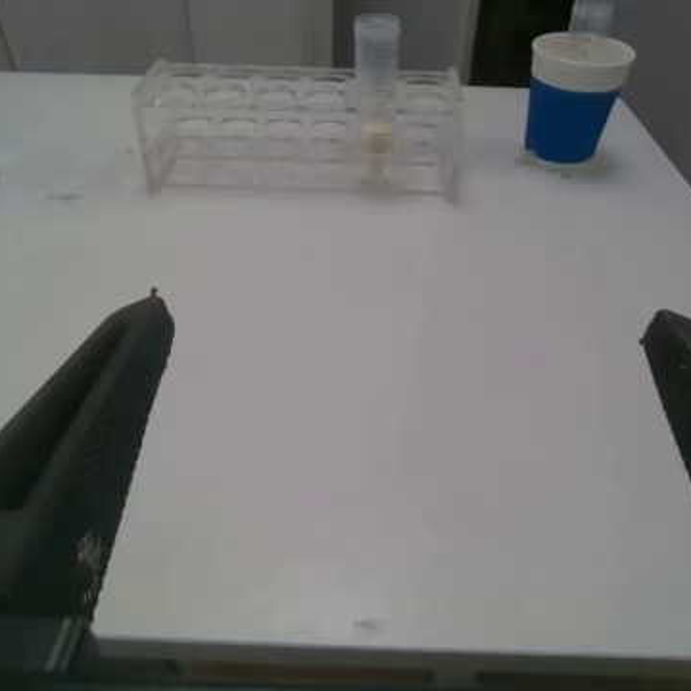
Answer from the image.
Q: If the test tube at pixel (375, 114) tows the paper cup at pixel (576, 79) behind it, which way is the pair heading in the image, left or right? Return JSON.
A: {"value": "left"}
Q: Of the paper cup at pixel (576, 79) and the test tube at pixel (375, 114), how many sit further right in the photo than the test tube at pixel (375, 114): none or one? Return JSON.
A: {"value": "one"}
